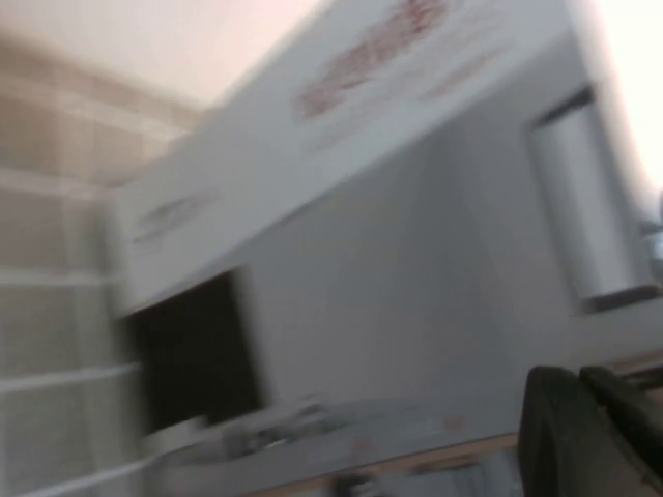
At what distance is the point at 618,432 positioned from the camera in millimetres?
87

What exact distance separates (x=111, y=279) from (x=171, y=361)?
1.96 inches

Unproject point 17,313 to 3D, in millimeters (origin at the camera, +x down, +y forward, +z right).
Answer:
(24, 269, -132)

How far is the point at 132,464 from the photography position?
27.8cm

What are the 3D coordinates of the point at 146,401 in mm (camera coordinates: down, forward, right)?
(67, 292, -84)

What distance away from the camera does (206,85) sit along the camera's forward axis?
16.39 inches

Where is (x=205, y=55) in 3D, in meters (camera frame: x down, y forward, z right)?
(-0.125, 0.390, -0.076)

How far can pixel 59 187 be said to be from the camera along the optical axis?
1.004 feet

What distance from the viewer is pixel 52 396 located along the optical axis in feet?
0.879

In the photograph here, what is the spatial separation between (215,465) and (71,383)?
0.257ft

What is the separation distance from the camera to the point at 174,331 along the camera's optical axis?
1.035 feet

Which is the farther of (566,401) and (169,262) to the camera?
(169,262)

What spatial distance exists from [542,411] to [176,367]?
237 mm

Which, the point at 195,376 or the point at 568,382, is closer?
the point at 568,382

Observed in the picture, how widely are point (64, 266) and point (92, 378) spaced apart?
0.054 metres

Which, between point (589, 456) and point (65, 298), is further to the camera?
point (65, 298)

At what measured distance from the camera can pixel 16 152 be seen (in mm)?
296

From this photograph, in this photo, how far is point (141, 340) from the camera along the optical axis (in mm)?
302

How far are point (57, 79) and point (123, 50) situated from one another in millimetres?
48

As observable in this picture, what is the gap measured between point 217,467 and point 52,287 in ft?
0.377

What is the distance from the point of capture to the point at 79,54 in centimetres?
34.8
